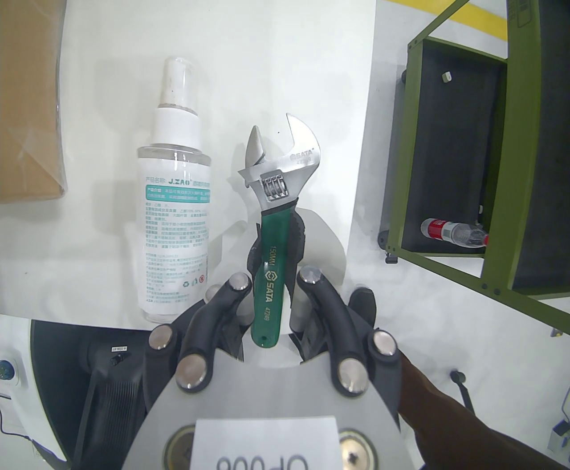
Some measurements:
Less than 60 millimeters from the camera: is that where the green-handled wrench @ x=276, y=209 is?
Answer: no
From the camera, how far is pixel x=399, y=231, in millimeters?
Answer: 672 millimeters
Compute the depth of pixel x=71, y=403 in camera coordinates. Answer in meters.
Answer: 0.480 meters
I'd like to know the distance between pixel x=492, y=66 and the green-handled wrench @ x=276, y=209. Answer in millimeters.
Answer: 1091 millimeters
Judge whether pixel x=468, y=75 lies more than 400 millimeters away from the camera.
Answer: yes
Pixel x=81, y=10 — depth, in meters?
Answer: 0.122 meters
